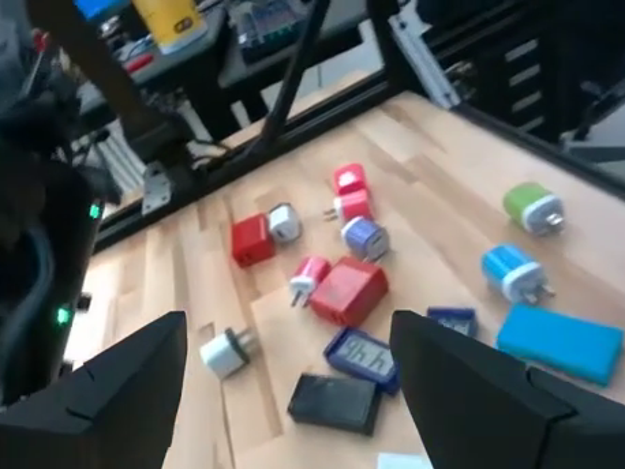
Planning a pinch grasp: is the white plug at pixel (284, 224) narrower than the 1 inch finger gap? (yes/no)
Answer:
no
